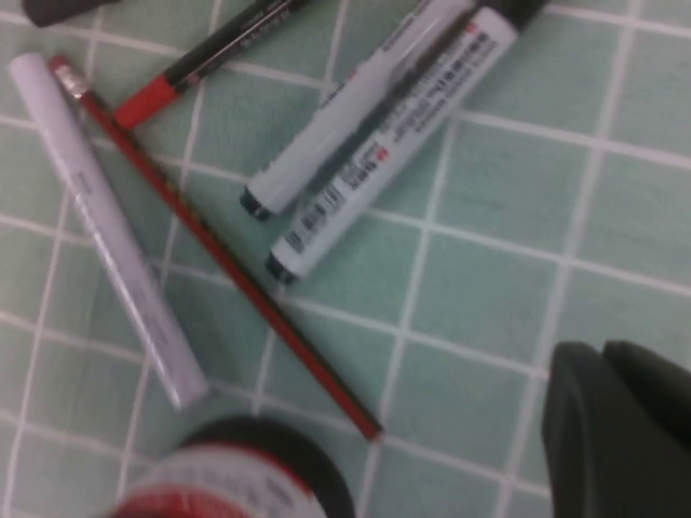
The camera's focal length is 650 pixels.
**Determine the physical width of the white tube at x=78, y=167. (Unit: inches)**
0.5 inches

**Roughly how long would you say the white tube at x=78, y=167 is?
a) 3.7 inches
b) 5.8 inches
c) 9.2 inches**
b)

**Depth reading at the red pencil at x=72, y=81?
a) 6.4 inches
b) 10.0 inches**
b)

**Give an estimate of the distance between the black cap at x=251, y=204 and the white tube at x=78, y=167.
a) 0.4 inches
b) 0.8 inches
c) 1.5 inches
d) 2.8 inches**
d)

